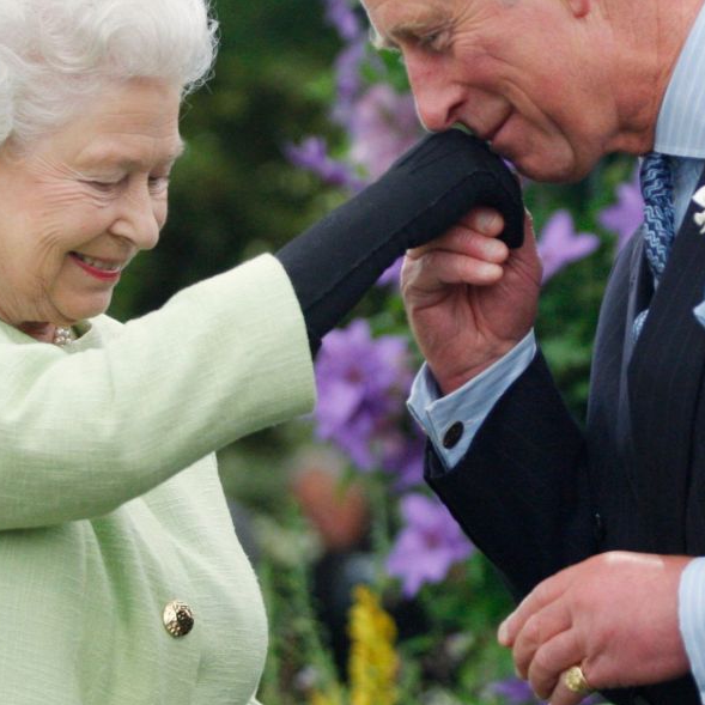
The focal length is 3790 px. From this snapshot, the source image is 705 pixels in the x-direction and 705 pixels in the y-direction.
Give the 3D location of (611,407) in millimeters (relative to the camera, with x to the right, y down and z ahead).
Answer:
(313, 67, 4587)

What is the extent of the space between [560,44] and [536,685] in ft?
2.40

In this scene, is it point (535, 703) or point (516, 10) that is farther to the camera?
point (535, 703)

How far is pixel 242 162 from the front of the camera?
59.3 ft

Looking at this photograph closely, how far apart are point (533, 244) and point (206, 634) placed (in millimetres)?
730

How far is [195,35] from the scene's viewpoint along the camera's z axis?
13.5 ft

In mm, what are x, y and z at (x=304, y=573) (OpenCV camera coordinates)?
(-117, 543, 9285)

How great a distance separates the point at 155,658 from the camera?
3.99 metres

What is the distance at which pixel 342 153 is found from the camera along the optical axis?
899cm

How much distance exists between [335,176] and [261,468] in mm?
9313

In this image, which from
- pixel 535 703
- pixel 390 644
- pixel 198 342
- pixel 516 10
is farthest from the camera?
pixel 390 644

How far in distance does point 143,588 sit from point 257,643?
30 centimetres

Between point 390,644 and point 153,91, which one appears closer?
point 153,91

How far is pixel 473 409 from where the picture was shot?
15.4ft

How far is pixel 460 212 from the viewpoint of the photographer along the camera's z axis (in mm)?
4073

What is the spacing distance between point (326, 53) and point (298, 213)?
30.3 inches

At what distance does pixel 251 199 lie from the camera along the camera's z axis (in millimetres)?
17964

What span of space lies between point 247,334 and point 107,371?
5.5 inches

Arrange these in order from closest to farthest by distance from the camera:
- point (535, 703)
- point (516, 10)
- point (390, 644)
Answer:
1. point (516, 10)
2. point (535, 703)
3. point (390, 644)

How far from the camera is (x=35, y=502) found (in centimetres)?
361

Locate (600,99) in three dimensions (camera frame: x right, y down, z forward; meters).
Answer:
(0.28, -0.29, 4.29)

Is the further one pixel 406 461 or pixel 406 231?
pixel 406 461

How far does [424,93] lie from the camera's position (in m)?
4.45
